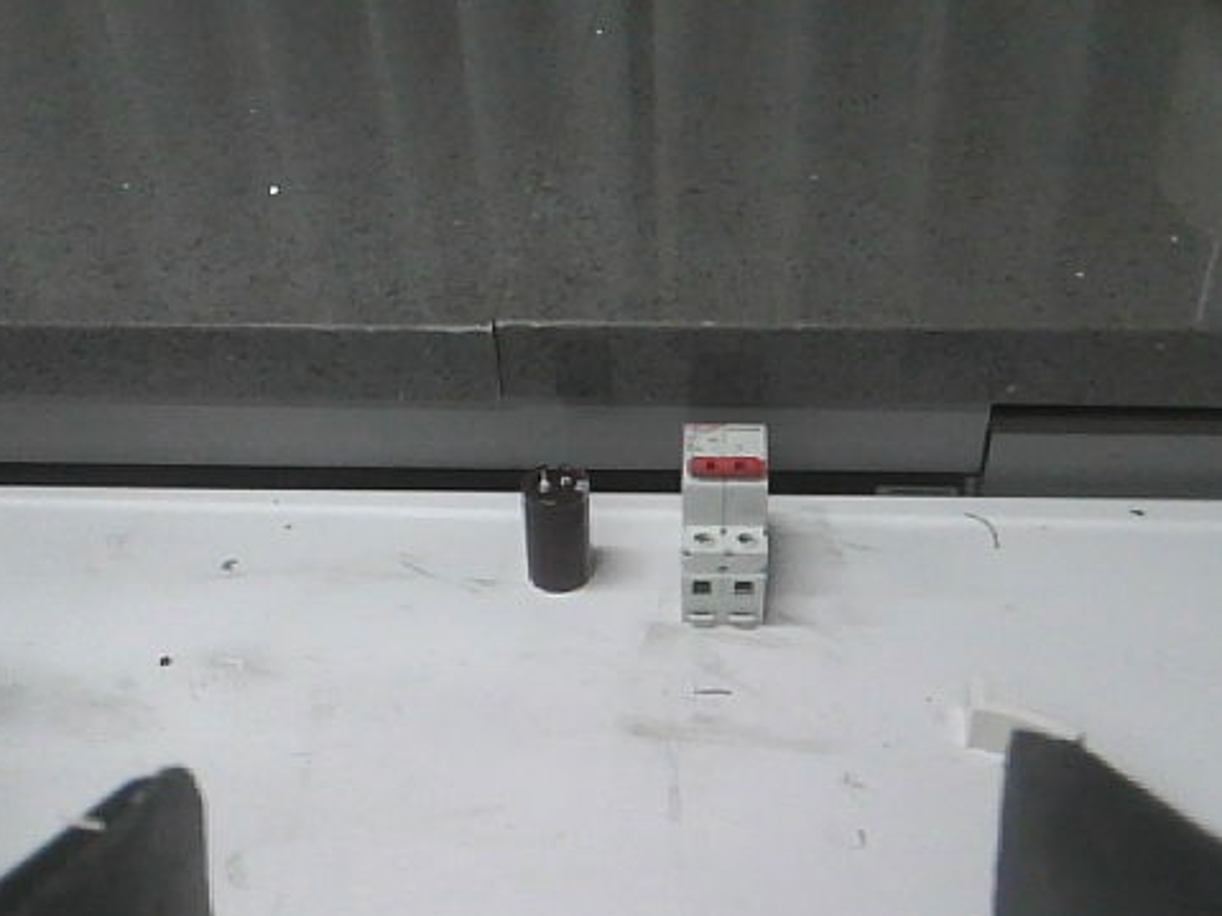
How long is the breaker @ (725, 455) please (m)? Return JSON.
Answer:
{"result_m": 0.085}
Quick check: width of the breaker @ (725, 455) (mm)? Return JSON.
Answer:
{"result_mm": 36}
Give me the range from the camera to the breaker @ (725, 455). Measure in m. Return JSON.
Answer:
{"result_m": 0.529}
